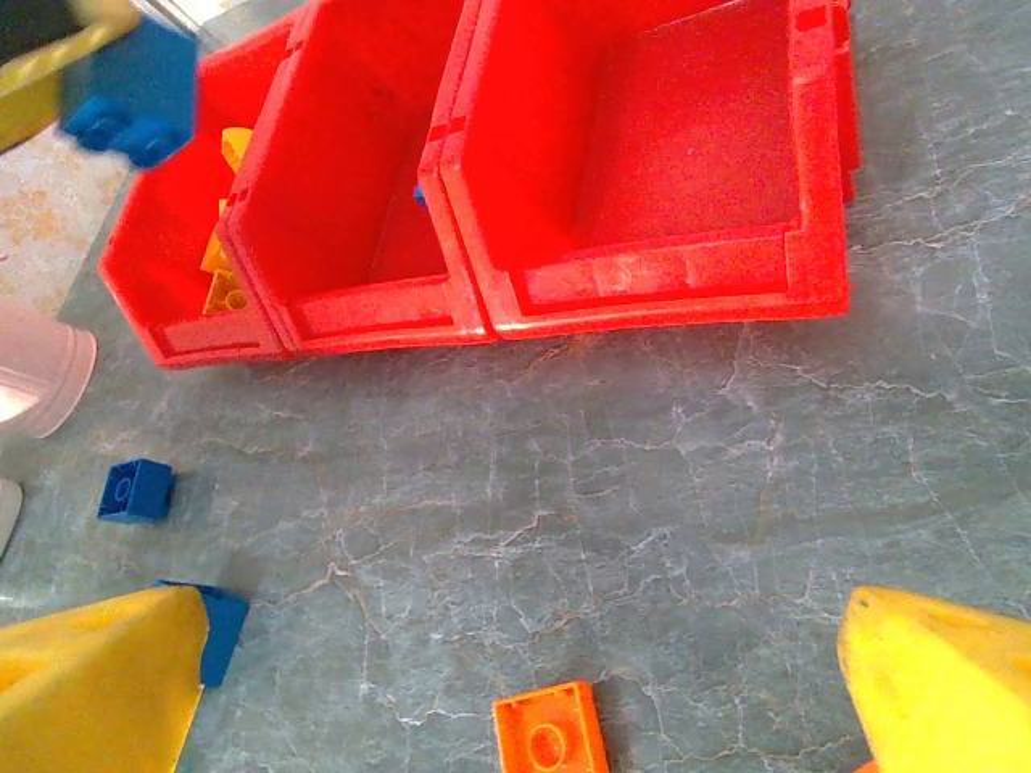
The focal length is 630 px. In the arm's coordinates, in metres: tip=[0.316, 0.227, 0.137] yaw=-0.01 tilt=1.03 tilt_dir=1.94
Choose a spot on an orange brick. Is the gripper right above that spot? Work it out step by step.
Orange brick: pixel (551, 733)
Going straight down, the gripper lands at: (738, 656)
Error right in the image ≈ -0.059 m
Error up in the image ≈ -0.021 m
Image right, in the arm's axes = (cos(yaw), sin(yaw)) = (cos(-0.01), sin(-0.01)) = (1.000, -0.010)
Image up, in the arm's axes = (-sin(yaw), cos(yaw)) = (0.010, 1.000)
Move = error right × image right + error up × image up = -0.059 × (1.000, -0.010) + (-0.021) × (0.010, 1.000) = (-0.059, -0.020) m
New position = tip + move = (0.316, 0.227) + (-0.059, -0.020) = (0.257, 0.207) m
Length of the move = √((-0.059)² + (-0.020)²) = 0.062 m
Lined up (within 0.02 m)? 0.062 ≥ 0.02, so no
